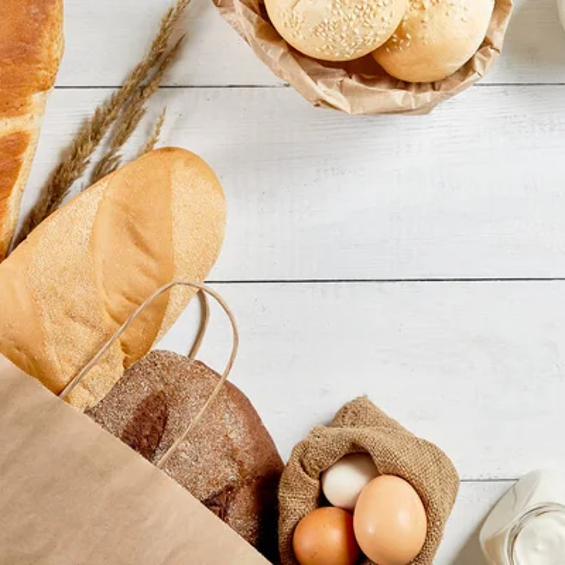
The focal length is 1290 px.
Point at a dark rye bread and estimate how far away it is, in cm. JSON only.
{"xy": [208, 448], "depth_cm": 82.6}
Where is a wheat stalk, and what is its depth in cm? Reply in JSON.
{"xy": [133, 116], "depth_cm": 86.6}
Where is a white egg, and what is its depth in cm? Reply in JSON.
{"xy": [348, 479], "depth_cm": 82.0}
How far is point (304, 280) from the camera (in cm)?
89.1
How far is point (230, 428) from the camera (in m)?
0.835
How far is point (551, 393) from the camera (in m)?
0.906
